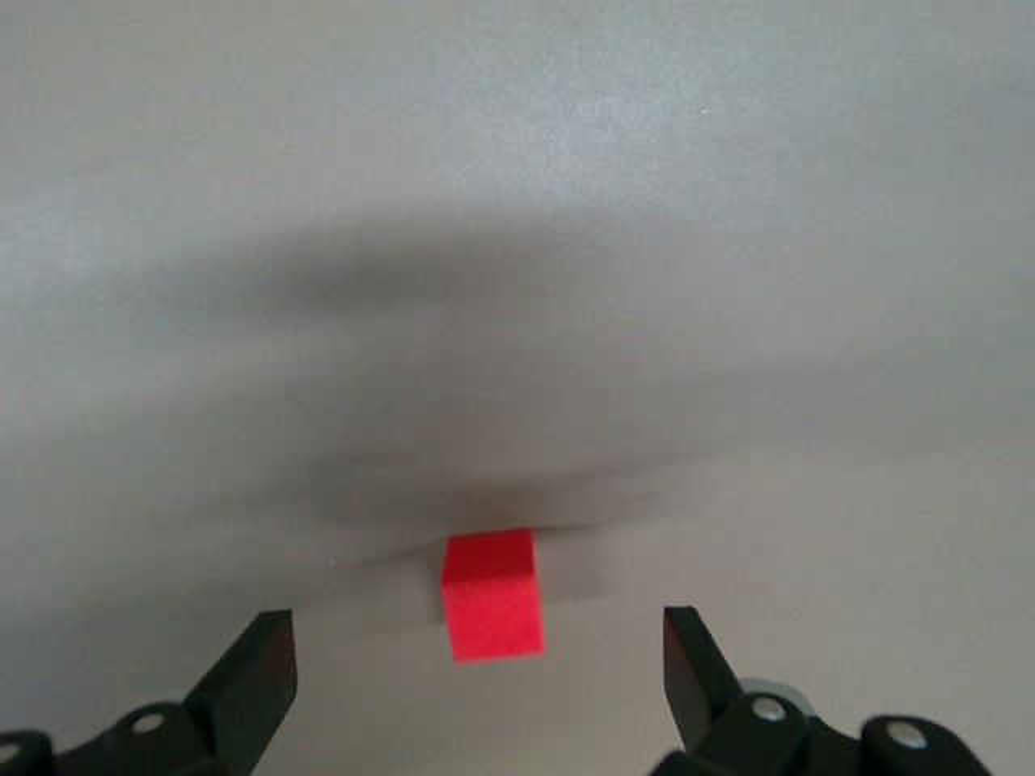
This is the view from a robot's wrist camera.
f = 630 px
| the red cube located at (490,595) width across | 3.6 centimetres |
